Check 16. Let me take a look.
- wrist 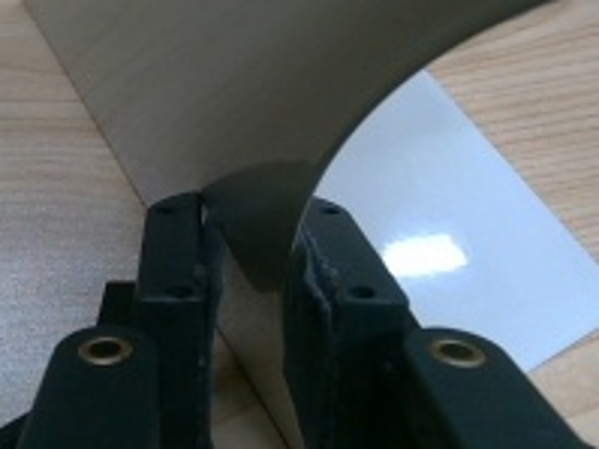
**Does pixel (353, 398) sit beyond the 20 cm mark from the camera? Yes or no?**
no

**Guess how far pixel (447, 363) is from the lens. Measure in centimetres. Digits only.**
7.3

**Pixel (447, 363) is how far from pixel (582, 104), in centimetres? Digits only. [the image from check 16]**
13.8

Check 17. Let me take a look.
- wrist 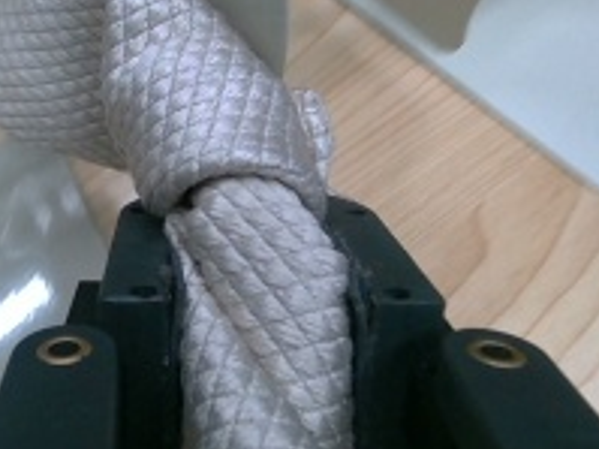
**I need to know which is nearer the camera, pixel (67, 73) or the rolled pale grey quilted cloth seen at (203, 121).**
rolled pale grey quilted cloth seen at (203, 121)

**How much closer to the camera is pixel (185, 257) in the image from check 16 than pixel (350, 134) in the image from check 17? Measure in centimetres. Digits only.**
14.6

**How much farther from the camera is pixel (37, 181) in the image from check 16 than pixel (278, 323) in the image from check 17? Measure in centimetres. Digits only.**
5.1

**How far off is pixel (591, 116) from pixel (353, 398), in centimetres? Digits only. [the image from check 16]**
13.7

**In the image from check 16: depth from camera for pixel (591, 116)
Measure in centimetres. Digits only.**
18.7

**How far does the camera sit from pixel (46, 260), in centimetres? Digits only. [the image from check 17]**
18.8

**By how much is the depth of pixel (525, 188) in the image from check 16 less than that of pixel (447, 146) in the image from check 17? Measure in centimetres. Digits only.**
6.6

